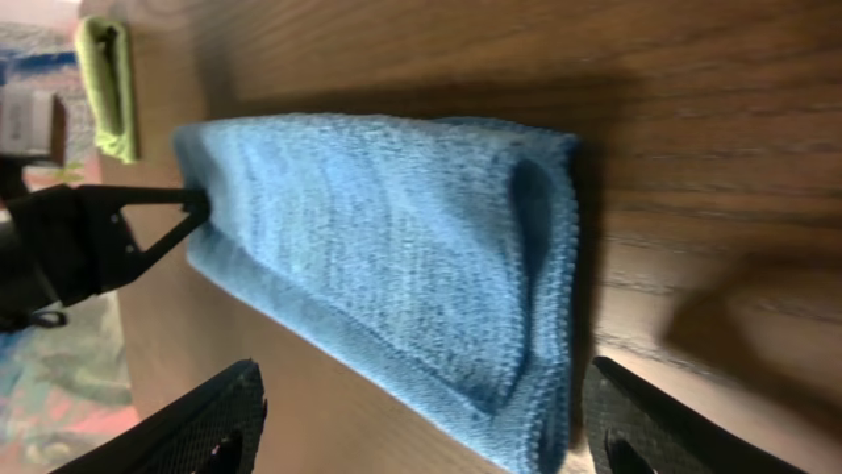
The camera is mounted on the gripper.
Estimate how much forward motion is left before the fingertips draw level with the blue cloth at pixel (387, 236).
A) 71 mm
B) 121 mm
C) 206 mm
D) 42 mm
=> A
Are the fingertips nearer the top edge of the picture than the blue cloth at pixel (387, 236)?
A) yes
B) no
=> B
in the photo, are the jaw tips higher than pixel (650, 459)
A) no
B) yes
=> B
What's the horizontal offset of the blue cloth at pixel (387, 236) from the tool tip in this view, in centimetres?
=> Left: 1.1 cm
